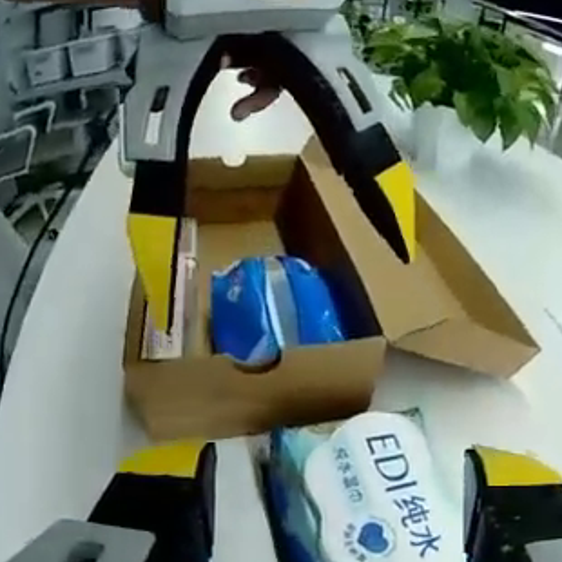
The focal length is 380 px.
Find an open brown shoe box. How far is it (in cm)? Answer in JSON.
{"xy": [267, 388], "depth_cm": 21.6}
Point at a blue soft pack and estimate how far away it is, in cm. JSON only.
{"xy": [267, 303], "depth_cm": 26.7}
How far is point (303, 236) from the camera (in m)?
0.395
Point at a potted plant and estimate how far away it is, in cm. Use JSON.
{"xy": [477, 67], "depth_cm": 55.5}
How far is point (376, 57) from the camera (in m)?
0.661
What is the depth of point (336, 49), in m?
0.161
